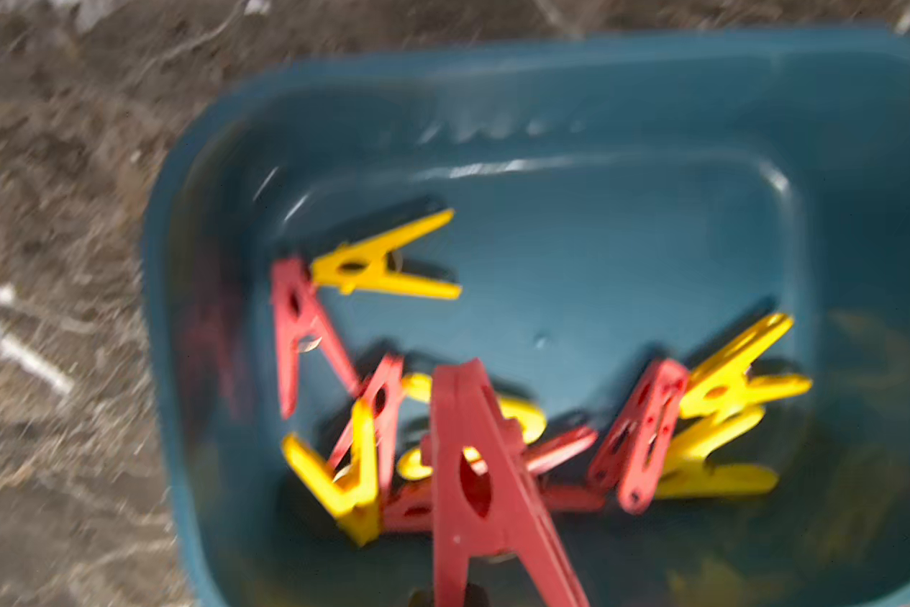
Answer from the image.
- The red clothespin seen at (628, 463) length? Give it in meters. Digits only.
= 0.053
- If I'm looking through this camera, how far away is the yellow clothespin seen at (355, 268)? Give it in meters. Digits only.
= 0.183
- Camera-to-red clothespin seen at (628, 463) range? Give it in meters. Digits only.
= 0.182
